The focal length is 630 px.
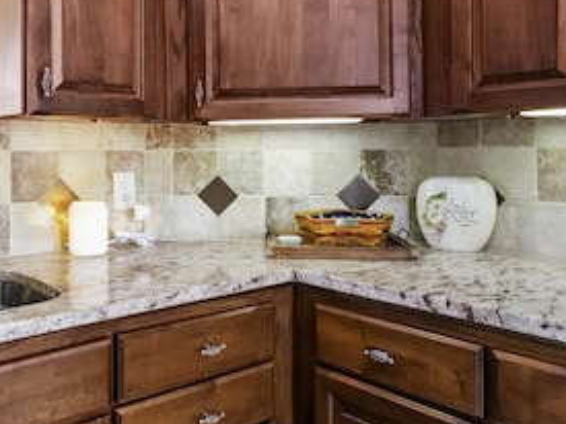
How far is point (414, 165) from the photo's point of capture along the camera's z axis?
220cm

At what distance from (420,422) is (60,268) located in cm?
94

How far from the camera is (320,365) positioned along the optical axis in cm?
159

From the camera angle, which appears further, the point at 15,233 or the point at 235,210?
the point at 235,210

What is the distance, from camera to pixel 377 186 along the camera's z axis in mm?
2193

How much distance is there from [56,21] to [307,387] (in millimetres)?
1112

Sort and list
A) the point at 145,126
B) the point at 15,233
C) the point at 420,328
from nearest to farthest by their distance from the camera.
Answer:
the point at 420,328 → the point at 15,233 → the point at 145,126

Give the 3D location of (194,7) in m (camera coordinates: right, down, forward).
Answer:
(-0.26, -0.60, 1.76)

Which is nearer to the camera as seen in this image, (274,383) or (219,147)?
(274,383)

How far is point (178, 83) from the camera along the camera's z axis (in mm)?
1781

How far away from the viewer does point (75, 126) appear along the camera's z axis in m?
1.89

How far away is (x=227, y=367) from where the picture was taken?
148 centimetres

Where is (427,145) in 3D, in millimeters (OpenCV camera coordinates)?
(465, -229, 2168)

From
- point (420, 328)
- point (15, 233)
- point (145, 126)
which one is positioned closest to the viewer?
point (420, 328)

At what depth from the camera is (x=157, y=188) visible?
6.98 feet

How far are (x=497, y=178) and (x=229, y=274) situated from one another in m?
0.94

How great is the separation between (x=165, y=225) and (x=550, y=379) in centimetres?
129

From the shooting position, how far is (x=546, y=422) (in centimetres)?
123

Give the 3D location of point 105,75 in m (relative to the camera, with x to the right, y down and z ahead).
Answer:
(-0.48, -0.37, 1.61)

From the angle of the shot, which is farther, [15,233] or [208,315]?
[15,233]

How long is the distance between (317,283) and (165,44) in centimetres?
80

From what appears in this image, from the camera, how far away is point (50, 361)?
115 cm
